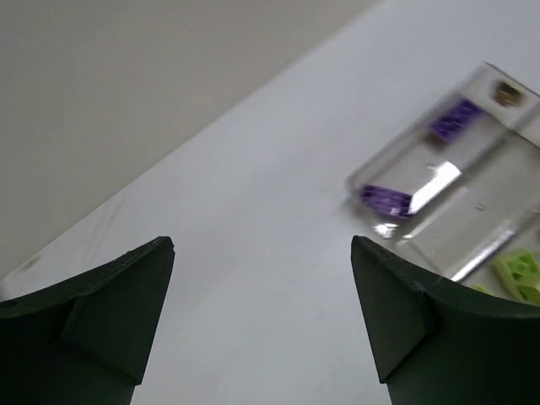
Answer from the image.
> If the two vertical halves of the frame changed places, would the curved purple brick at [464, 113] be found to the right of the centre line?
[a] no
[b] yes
a
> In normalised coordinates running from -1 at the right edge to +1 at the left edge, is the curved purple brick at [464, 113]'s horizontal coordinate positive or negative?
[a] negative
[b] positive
a
